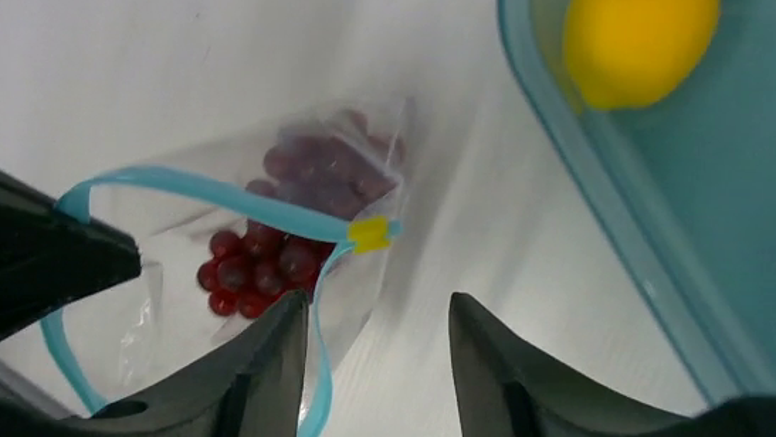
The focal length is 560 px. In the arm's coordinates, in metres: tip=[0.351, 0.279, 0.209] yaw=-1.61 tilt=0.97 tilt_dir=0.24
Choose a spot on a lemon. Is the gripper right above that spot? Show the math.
Lemon: at (640, 17)
Going straight down, the gripper lands at: (503, 279)
Gap right in the image ≈ 0.075 m
Gap up in the image ≈ 0.120 m
Image right, in the arm's axes = (cos(yaw), sin(yaw)) = (cos(-1.61), sin(-1.61)) = (-0.039, -0.999)
Image up, in the arm's axes = (-sin(yaw), cos(yaw)) = (0.999, -0.039)
Move = gap right * image right + gap up * image up = 0.075 * (-0.039, -0.999) + 0.120 * (0.999, -0.039) = (0.117, -0.080) m
Goal = tip + move = (0.351, 0.279) + (0.117, -0.080) = (0.468, 0.199) m
Distance to move = sqrt(0.117^2 + (-0.080)^2) = 0.142 m
Lined up (within 0.02 m)? 0.142 >= 0.02, so no
